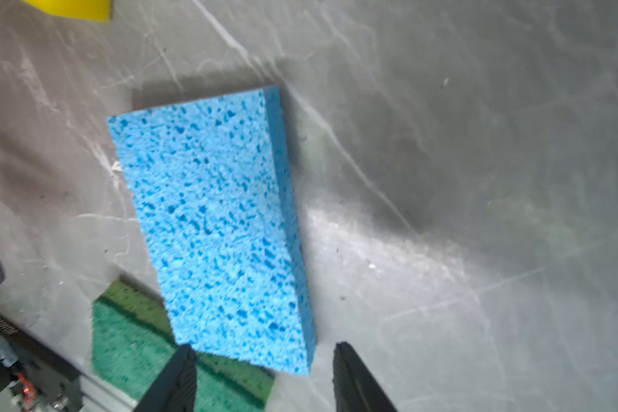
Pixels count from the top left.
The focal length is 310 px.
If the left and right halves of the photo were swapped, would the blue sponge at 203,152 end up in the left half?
no
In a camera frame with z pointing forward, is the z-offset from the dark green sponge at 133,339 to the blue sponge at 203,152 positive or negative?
negative
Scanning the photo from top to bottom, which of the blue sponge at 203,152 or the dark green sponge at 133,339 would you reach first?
the blue sponge
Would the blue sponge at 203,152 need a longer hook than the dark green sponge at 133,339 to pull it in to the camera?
no
